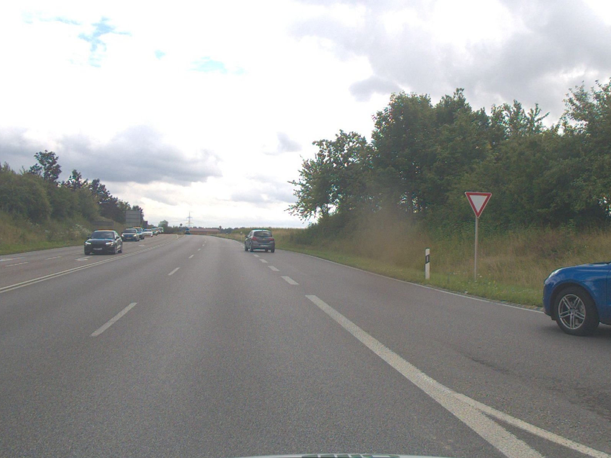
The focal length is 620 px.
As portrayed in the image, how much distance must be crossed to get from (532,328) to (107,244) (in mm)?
31899

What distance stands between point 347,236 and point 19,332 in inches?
1620

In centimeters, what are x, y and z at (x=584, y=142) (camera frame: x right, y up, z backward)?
(1207, 357, -2635)

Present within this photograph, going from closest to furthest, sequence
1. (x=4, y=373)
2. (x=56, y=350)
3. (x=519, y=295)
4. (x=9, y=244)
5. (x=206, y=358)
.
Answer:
(x=4, y=373)
(x=206, y=358)
(x=56, y=350)
(x=519, y=295)
(x=9, y=244)

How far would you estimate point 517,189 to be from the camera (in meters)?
28.3

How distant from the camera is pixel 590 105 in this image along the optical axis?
25512 mm

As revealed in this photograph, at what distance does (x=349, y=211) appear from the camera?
175 ft

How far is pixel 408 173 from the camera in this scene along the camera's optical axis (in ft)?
138

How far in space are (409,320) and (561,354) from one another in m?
3.04

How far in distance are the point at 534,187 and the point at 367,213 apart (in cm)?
2254

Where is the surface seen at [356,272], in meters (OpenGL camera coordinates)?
(1.99, -1.61, -24.13)

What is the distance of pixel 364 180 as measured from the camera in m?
48.4

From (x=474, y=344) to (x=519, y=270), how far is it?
13.9 meters

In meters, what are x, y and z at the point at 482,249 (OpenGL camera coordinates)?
(8.21, -0.91, -28.34)

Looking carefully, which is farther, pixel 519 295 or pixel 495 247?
pixel 495 247

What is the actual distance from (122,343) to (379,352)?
3490 millimetres

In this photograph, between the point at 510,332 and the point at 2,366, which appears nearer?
the point at 2,366

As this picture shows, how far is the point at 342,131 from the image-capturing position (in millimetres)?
55734

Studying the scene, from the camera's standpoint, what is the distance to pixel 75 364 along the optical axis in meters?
7.16

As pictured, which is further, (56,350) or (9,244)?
(9,244)

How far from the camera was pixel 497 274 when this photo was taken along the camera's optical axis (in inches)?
862

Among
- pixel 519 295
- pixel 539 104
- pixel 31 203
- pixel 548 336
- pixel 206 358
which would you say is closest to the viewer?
pixel 206 358

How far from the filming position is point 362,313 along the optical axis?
11408 mm
